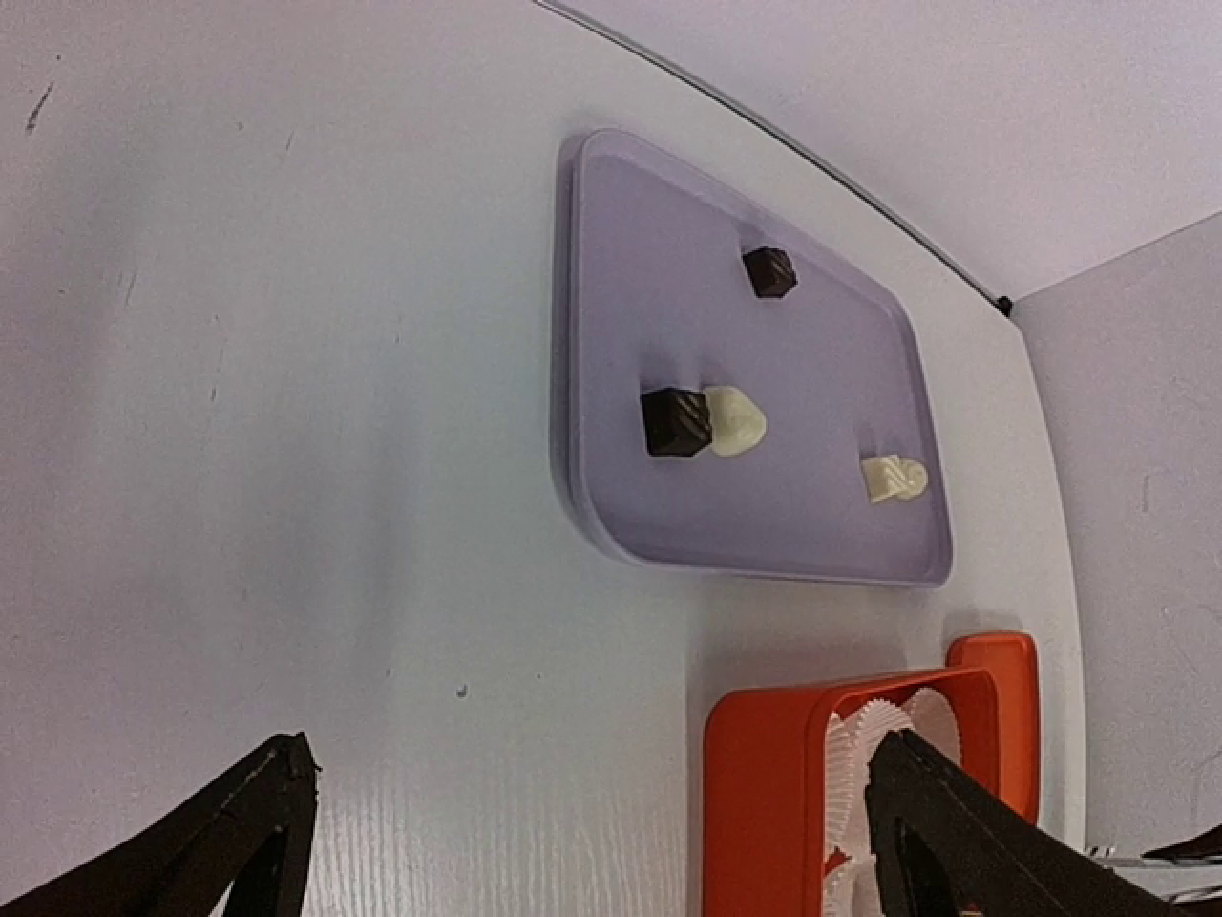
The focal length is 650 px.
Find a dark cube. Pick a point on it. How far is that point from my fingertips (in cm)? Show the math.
Where the fingertips would meet: at (590, 783), depth ≈ 9.3 cm
Dark cube: at (676, 415), depth ≈ 26.8 cm
Ahead = object depth − fingertip depth = 26.8 − 9.3 = 17.5 cm
Right of the fingertips ≈ 3.5 cm
Down from the fingertips ≈ -6.6 cm
Distance = √(ahead² + right² + down²) = √(17.5² + 3.5² + (-6.6)²) = 19.0 cm
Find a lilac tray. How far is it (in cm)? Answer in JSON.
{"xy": [663, 306], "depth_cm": 30.4}
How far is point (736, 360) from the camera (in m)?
0.325
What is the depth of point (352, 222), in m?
0.222
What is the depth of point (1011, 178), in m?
0.529
